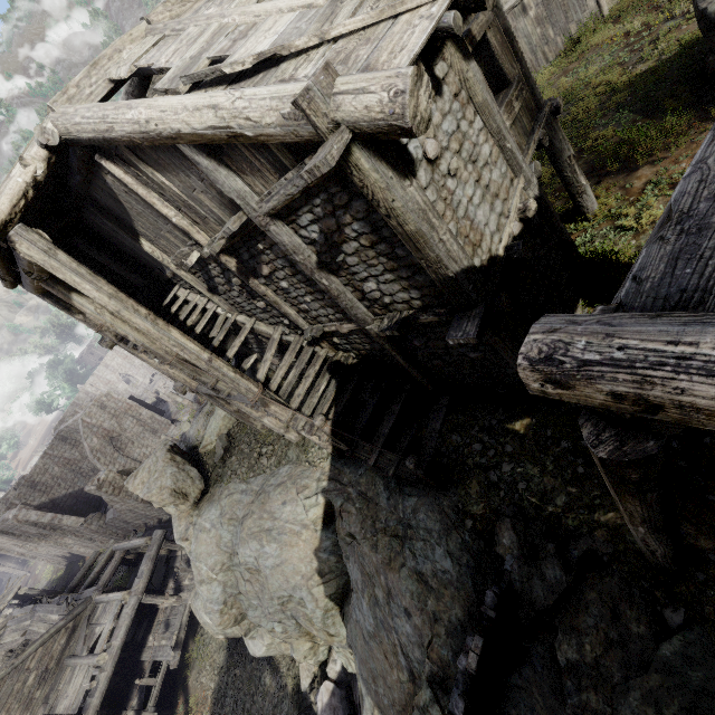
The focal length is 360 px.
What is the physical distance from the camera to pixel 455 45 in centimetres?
496

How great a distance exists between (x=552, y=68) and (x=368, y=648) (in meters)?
20.7

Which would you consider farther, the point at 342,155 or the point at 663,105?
the point at 663,105

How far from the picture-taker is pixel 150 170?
20.5 feet

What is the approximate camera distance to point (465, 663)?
497 cm

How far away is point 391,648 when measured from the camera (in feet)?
22.7

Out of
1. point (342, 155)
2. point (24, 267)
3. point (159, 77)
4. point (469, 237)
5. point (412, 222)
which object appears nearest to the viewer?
point (342, 155)

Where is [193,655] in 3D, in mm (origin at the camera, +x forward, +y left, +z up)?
(17906, 8198, -14913)

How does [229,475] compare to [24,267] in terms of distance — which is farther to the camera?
[229,475]

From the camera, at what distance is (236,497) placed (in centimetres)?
1262

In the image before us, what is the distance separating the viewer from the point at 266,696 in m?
13.7

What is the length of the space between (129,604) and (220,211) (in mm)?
18904

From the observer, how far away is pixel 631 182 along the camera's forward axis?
337 inches

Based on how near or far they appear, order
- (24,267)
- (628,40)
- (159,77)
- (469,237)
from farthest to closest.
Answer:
1. (628,40)
2. (159,77)
3. (24,267)
4. (469,237)

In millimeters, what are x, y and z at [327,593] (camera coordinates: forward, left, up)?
(9531, 789, -6300)

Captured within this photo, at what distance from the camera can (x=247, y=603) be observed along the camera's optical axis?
39.4 ft

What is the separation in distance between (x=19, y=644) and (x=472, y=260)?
29.7 meters

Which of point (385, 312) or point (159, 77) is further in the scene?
point (159, 77)

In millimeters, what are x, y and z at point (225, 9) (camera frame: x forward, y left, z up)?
(6281, 2326, 6114)

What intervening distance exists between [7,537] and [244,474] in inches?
1475

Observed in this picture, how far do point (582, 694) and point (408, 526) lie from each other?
3610mm

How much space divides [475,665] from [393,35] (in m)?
8.03

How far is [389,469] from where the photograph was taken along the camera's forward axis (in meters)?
8.03
